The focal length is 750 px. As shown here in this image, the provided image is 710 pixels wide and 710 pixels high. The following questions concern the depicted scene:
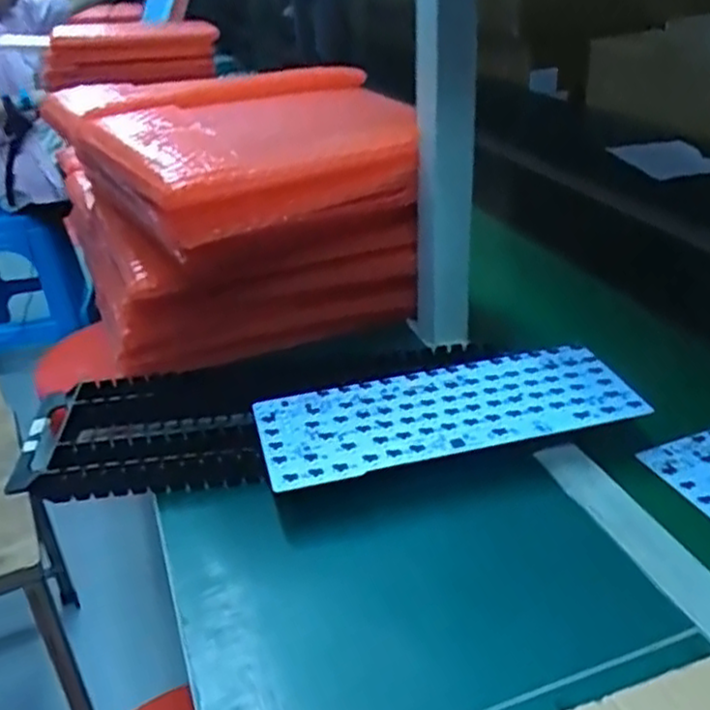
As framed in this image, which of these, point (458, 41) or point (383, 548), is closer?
point (383, 548)

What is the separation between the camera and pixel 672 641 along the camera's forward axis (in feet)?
1.510

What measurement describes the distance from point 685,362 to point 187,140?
4.816 feet

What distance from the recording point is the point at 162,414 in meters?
0.682

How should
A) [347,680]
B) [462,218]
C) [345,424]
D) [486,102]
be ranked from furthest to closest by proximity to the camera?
[486,102]
[462,218]
[345,424]
[347,680]

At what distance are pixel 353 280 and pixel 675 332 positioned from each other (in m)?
1.298

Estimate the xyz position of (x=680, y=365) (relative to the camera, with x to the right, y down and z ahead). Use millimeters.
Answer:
(783, 24, 1803)

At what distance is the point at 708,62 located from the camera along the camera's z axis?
1896mm

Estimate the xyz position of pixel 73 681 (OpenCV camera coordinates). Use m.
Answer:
(-0.392, 0.454, 1.043)

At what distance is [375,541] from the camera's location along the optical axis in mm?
546

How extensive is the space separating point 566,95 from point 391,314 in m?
1.443

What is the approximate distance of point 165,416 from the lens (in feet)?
2.241

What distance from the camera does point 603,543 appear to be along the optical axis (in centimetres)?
52.6

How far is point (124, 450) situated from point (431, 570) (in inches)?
10.64

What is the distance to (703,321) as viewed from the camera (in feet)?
5.777

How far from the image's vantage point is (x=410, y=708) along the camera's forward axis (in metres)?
0.500

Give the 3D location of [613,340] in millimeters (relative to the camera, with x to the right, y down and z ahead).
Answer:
(639, -37, 1850)

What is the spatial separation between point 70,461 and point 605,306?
1490 millimetres

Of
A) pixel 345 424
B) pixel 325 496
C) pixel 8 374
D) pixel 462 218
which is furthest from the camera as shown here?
pixel 8 374

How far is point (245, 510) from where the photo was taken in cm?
57.8

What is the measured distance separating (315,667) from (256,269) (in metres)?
0.347

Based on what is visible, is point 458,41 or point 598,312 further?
point 598,312
